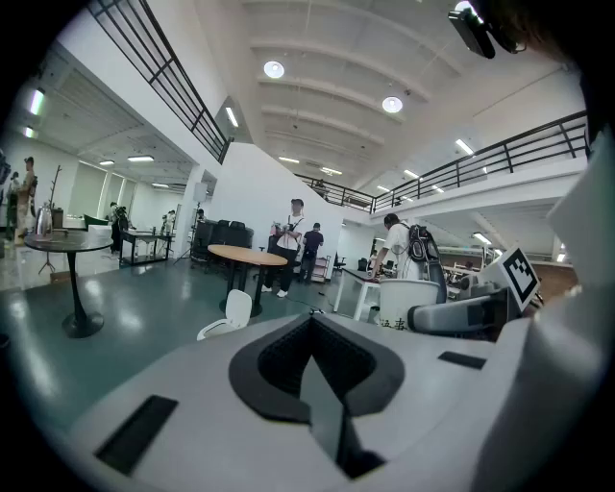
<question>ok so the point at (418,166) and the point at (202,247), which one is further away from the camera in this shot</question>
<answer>point at (418,166)</answer>
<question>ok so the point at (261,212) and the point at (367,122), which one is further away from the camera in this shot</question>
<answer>point at (367,122)</answer>
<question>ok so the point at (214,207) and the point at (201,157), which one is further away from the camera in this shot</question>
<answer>point at (214,207)</answer>
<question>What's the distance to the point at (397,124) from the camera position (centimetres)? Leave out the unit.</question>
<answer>408</answer>
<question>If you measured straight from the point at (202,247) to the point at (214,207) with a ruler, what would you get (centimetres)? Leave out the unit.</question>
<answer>156</answer>
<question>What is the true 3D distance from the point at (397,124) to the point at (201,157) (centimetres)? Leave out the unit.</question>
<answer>663</answer>
